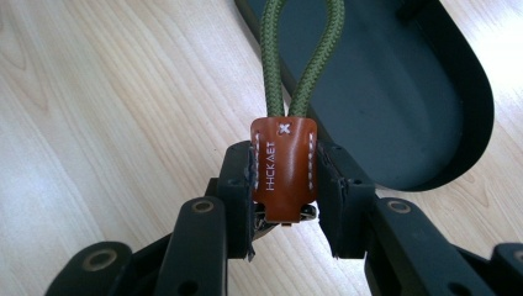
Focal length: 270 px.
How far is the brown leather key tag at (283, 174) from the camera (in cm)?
9.0
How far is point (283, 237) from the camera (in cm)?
22.3
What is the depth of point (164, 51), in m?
0.236
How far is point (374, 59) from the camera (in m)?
0.254
